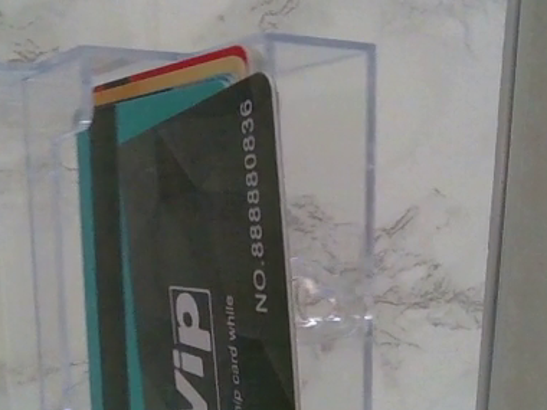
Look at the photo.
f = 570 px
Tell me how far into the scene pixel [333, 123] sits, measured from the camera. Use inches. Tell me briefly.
It's 9.0 in away.
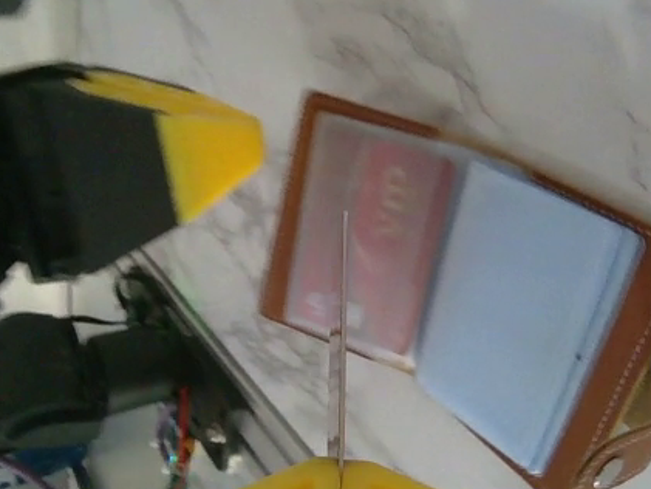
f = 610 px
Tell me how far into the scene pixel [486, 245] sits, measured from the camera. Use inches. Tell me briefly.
It's 8.2 in away.
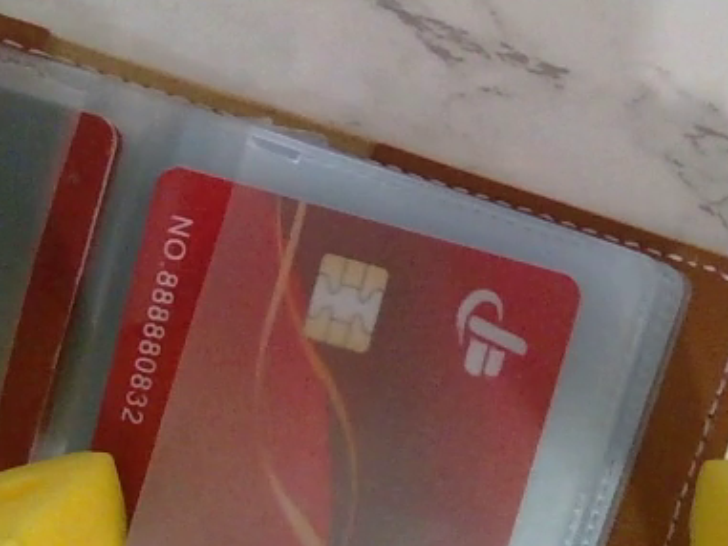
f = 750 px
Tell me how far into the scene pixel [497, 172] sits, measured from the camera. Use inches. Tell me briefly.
It's 4.0 in away.
